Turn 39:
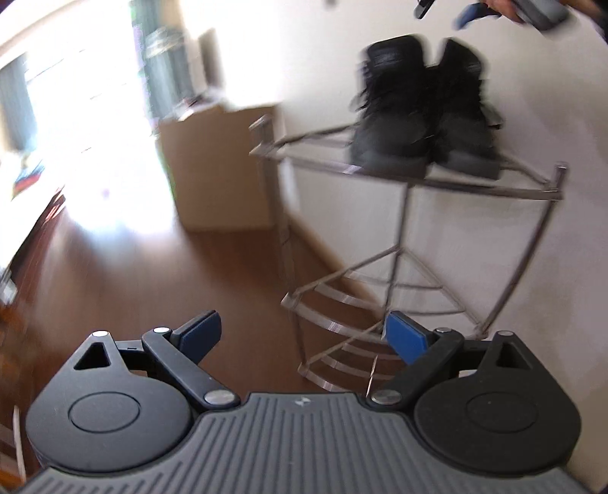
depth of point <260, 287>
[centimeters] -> That's 131 cm.
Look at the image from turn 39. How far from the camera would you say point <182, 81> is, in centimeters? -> It's about 298 cm away.
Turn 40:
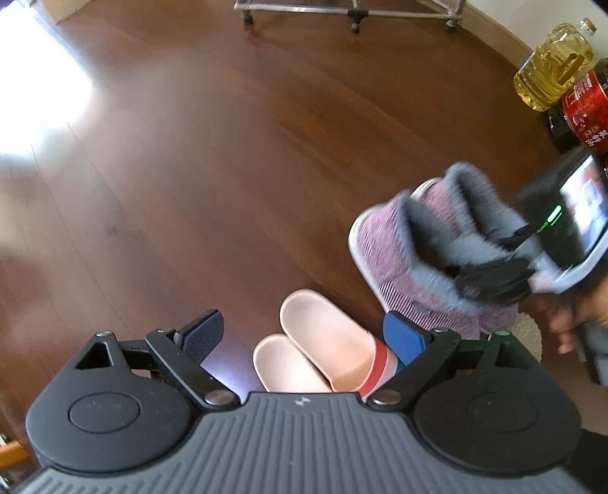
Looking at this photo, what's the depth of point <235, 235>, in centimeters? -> 41 cm or so.
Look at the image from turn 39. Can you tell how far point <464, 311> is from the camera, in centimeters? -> 64 cm.
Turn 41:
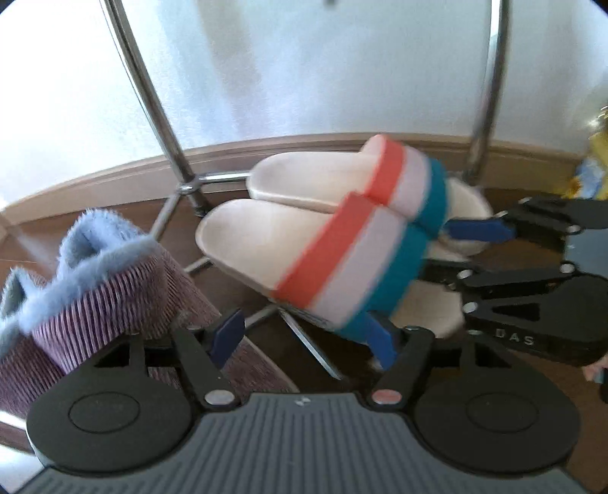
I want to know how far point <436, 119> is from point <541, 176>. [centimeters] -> ~20 cm
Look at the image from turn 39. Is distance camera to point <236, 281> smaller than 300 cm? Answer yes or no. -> Yes.
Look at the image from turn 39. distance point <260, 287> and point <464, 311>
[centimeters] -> Estimated: 92 cm.
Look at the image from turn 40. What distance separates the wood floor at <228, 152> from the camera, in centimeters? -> Estimated at 43 cm.
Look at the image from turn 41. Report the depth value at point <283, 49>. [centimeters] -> That's 26 cm.
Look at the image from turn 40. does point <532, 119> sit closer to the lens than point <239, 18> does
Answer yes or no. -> Yes.
